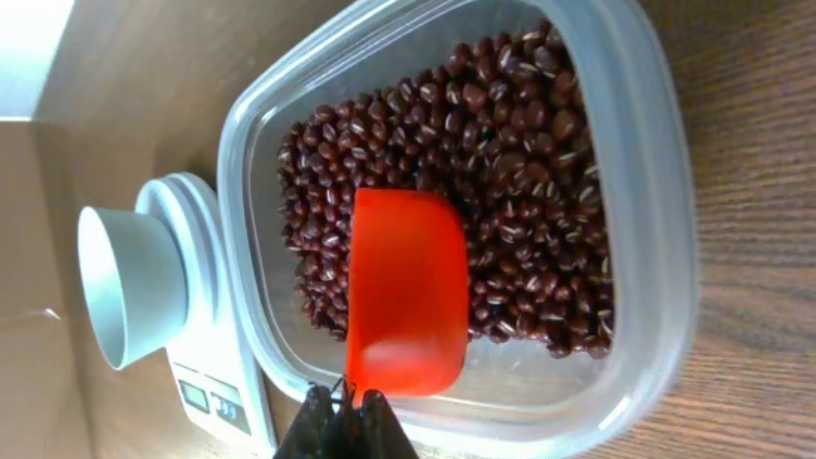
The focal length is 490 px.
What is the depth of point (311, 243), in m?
0.19
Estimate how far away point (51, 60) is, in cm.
78.0
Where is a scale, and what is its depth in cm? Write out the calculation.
Position in the image: (218, 377)
Edges: (167, 178), (235, 444)
Size in pixels = √((235 − 167)² + (444 − 178)²) = 275 px
Actual size ≈ 21.4 cm
Distance from the camera = focal length × actual size ÷ size in pixels = 490 × 21.4 ÷ 275 = 38.1 cm
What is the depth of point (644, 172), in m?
0.08
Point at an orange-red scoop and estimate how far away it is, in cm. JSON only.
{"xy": [407, 340], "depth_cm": 10.8}
